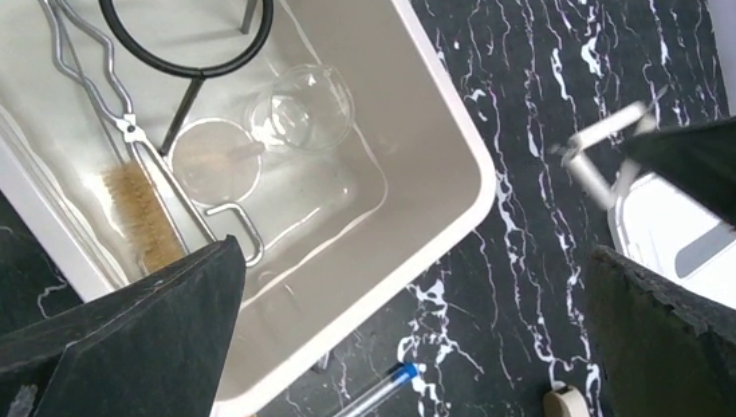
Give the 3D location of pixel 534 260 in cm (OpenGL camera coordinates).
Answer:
(15.9, -5.0, -54.3)

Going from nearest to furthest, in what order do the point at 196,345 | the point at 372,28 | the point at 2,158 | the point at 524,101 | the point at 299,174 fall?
the point at 196,345 → the point at 2,158 → the point at 372,28 → the point at 299,174 → the point at 524,101

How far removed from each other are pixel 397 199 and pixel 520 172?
179mm

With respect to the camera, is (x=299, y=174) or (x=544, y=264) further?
(x=544, y=264)

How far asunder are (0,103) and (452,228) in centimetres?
27.5

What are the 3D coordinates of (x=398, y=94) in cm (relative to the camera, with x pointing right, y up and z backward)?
(2.0, 7.1, -35.9)

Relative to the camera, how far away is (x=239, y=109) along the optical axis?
420 millimetres

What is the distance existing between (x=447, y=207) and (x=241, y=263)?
0.209 m

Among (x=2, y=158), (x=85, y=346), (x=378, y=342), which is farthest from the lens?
(x=378, y=342)

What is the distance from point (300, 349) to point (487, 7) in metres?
0.378

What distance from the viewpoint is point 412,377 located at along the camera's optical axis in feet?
1.540

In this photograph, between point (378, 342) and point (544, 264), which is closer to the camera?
point (378, 342)

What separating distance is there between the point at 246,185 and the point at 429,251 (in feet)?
0.533

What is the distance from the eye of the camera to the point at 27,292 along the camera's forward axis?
14.35 inches

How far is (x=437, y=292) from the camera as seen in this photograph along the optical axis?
0.494m

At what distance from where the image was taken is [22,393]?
2.81 inches

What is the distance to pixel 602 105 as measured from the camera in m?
0.592

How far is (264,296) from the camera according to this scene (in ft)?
1.270

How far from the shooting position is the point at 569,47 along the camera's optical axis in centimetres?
57.1

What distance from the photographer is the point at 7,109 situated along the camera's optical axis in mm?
357

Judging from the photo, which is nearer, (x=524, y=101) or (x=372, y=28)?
(x=372, y=28)

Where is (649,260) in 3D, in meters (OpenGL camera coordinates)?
(0.302, -0.056, -0.599)

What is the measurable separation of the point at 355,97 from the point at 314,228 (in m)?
0.105
